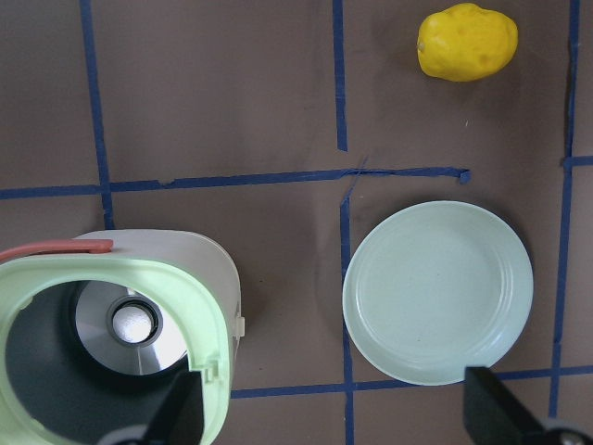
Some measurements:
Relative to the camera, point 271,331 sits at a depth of 47 cm.
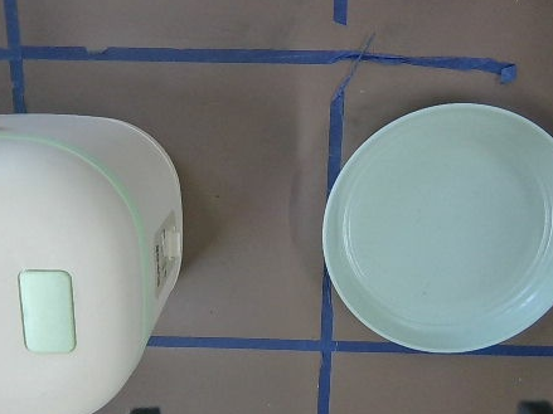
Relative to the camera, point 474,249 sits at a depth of 46 cm.
